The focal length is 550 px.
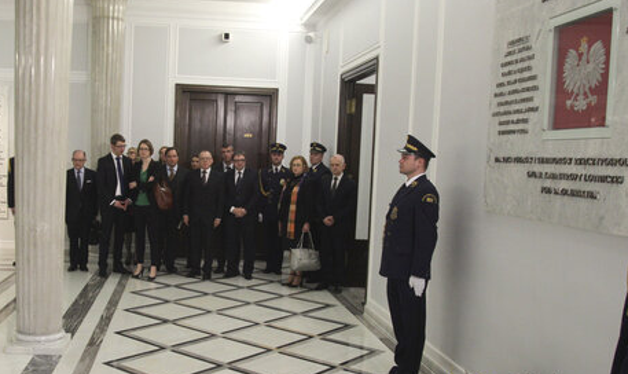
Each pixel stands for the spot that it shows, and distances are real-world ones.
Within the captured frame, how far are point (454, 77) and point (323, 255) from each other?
10.2 ft

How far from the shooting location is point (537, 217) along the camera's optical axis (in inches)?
115

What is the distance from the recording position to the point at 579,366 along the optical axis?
8.76 ft

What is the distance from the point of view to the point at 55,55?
361 cm

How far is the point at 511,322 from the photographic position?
3200mm

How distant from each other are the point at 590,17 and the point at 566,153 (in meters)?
0.61

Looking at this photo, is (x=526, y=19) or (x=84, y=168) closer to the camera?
(x=526, y=19)

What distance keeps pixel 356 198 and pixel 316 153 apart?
2.79 ft

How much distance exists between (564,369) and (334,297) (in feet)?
11.5

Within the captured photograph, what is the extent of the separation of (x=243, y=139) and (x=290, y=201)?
2013mm

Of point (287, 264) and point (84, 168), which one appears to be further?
point (287, 264)

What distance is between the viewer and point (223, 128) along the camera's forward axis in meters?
7.98

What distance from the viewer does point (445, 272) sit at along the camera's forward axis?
3956mm

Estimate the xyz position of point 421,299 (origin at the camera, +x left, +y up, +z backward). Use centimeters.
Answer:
(-64, -70, -362)

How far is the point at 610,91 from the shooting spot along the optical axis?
8.21ft

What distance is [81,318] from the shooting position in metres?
4.56

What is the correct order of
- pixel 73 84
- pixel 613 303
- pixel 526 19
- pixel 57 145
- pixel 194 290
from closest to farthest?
pixel 613 303 → pixel 526 19 → pixel 57 145 → pixel 194 290 → pixel 73 84

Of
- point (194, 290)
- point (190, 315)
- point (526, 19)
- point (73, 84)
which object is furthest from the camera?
point (73, 84)

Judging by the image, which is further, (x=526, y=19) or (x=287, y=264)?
(x=287, y=264)

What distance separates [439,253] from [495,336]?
80 centimetres

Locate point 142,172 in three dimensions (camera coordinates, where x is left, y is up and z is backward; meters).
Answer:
(2.03, 0.17, -6.24)

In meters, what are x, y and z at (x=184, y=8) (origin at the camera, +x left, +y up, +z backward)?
(1.88, 2.56, -7.69)

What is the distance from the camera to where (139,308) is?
5.02 m
